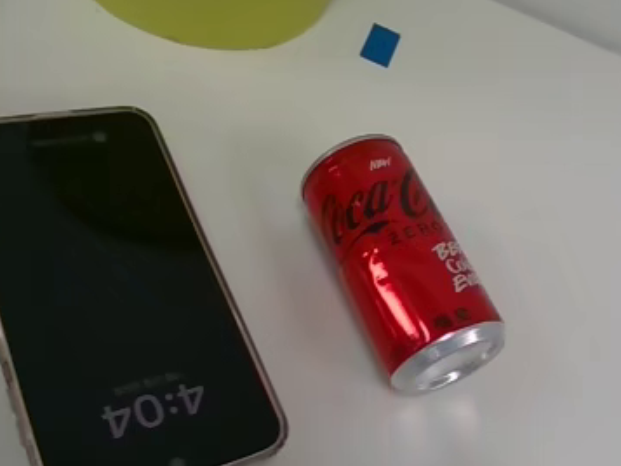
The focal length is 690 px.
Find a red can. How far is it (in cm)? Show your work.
Position in the image: (402, 261)
Opposite edges: (342, 146), (458, 380)
Size in the image = √((458 − 342)² + (380 − 146)²) = 261 px
True size ≈ 11.2 cm
Depth = focal length × true size / size in the image = 690 × 11.2 / 261 = 29.6 cm
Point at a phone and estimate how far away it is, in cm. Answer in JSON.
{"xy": [108, 299], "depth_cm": 23.8}
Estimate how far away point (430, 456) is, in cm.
28.7
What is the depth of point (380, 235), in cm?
27.8
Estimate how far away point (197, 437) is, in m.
0.222
